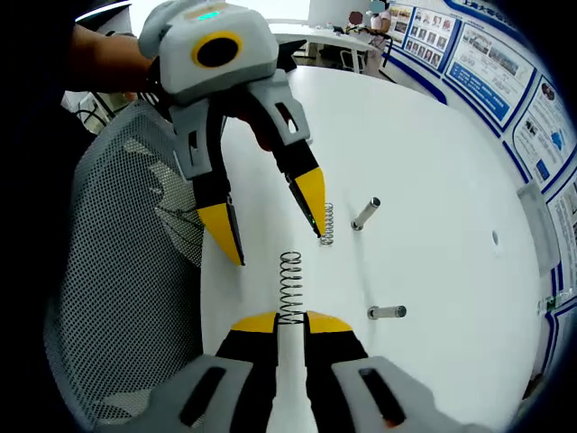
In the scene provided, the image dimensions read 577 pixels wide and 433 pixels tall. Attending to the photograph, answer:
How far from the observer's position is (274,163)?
0.903ft

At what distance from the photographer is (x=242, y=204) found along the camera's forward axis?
0.240 metres

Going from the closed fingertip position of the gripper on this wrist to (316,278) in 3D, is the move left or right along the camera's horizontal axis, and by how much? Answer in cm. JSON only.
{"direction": "right", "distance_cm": 2.4}

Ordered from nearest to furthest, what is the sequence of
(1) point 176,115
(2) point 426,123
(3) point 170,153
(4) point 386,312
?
(1) point 176,115, (4) point 386,312, (3) point 170,153, (2) point 426,123

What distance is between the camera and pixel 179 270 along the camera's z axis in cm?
20.0

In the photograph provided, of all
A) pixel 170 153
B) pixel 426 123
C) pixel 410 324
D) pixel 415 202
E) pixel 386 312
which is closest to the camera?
pixel 386 312

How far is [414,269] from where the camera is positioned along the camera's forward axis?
0.702ft

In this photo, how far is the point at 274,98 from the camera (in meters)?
0.114

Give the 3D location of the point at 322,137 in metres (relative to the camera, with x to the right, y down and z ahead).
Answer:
(0.054, -0.151, 0.311)

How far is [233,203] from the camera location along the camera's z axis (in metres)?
0.241

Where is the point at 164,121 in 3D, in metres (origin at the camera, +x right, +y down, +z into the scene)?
(-0.163, -0.130, 0.178)

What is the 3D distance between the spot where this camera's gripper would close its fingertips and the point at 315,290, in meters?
0.077

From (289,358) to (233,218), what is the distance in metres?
0.155

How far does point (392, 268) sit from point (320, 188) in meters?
0.160

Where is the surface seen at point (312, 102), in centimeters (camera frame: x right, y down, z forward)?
(4.7, -27.6, 37.3)

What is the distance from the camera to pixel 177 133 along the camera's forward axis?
0.348ft

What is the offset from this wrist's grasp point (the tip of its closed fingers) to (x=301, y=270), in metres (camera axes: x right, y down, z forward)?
(0.007, -0.009, 0.081)

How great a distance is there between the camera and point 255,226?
22.7 centimetres

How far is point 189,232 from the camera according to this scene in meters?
0.227

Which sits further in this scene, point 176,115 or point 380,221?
point 380,221

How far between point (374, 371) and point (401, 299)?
0.192 metres

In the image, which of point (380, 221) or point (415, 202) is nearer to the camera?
point (380, 221)

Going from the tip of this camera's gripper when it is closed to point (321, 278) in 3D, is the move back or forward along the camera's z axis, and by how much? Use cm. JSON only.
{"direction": "forward", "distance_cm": 7.9}

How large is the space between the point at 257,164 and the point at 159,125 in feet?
0.512

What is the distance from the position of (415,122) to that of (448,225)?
0.328 metres

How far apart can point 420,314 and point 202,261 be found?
11.21 inches
